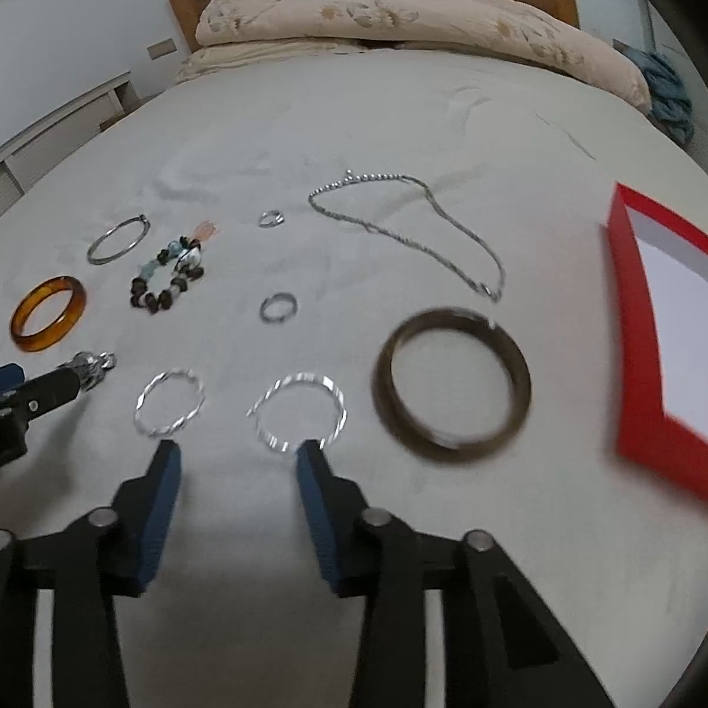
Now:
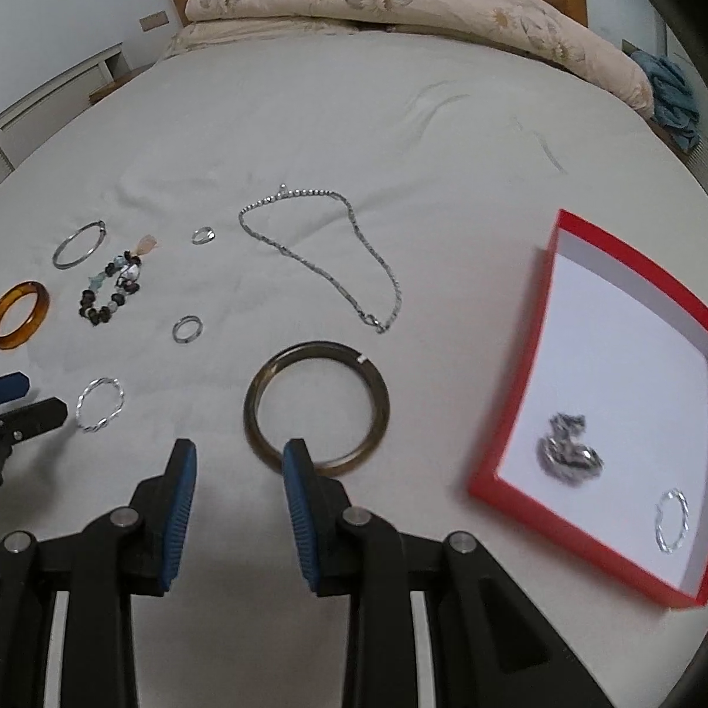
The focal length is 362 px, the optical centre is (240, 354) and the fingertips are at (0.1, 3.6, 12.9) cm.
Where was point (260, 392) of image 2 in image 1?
[389, 366]
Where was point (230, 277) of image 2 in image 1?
[315, 255]
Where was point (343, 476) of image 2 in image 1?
[500, 447]
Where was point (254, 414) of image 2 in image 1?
[394, 390]
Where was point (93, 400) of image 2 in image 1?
[159, 398]
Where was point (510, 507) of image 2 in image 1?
[668, 464]
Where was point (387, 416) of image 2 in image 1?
[529, 382]
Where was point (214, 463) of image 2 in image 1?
[347, 450]
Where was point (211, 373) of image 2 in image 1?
[320, 352]
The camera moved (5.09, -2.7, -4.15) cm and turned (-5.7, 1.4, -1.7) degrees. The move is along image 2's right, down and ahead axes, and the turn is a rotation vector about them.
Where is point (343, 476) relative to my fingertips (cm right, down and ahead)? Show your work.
In image 1: (500, 447)
Lens distortion: too large to triangulate
Depth ≈ 15.9 cm
Right of the camera ≈ 4.8 cm
Down from the camera ≈ 5.7 cm
Offset = (right, down, depth) - fingertips = (4.8, 5.7, 15.9) - (0.1, 3.6, 12.9) = (4.7, 2.1, 3.0) cm
If I closed now, would that point be between the fingertips? no
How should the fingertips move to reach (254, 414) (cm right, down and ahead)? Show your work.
In image 1: (394, 390)
Lens distortion: small
With the camera's turn undone = (394, 390) rotated by (5.7, -1.4, 1.7) degrees = (382, 358)
Parallax in x = 382 - 254 = 128 px
Pixels from centre = 382 - 240 = 142 px
Depth = (focal length * move right - pixels from centre * move ahead) / parallax = (362 * 5.09 - 142 * (-4.15)) / 128 = (1842.58 - (-589.3)) / 128 = 2431.88 / 128 = 19.0 cm
Right of the camera = (x - centre x) * depth / focal length = (254 - 240) * 19.0 / 362 = 0.7 cm
Down from the camera = (y - centre y) * depth / focal length = (414 - 354) * 19.0 / 362 = 3.1 cm
Offset = (right, down, depth) - fingertips = (0.7, 3.1, 19.0) - (0.1, 3.6, 12.9) = (0.6, -0.5, 6.1) cm
If I closed now, would that point be between the fingertips? no
